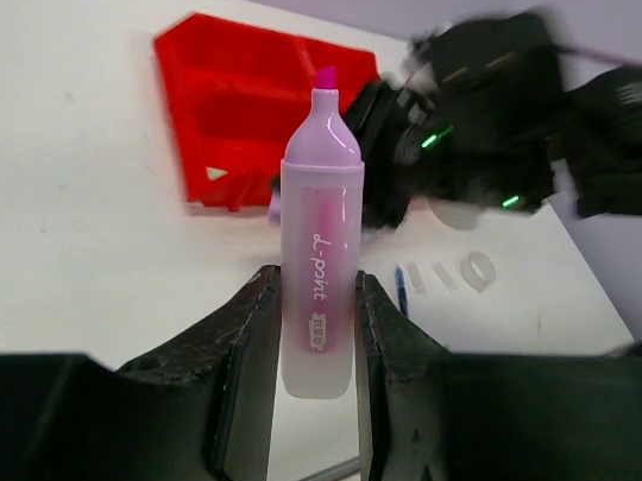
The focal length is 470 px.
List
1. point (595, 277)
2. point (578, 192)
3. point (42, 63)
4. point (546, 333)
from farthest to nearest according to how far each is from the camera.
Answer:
point (595, 277), point (546, 333), point (42, 63), point (578, 192)

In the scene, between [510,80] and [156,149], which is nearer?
[510,80]

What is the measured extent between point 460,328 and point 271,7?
1.980ft

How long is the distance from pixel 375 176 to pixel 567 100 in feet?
0.422

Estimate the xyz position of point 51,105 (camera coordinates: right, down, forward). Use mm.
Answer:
(-279, -141, 486)

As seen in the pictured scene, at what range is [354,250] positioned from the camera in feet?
0.463

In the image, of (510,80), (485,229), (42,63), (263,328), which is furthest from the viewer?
(485,229)

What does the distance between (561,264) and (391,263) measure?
380 millimetres

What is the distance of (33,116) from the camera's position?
47.0cm

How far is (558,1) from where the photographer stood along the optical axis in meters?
0.879

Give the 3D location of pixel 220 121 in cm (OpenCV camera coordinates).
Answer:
(-11.6, -13.7, 54.0)

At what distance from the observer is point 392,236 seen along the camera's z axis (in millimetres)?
626

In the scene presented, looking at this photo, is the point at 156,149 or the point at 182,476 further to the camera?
the point at 156,149

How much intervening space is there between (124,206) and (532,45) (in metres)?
0.391

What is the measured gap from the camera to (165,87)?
0.535 meters

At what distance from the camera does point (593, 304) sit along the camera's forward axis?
30.44 inches

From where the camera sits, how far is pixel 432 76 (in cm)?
23.9

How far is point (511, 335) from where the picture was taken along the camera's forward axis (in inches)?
24.95

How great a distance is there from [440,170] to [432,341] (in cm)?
23.0

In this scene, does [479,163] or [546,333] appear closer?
[479,163]

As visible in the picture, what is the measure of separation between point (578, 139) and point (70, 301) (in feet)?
1.300

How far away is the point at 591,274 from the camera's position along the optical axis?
82.2 centimetres

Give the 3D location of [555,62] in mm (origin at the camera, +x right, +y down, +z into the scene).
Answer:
(117, -88, 224)
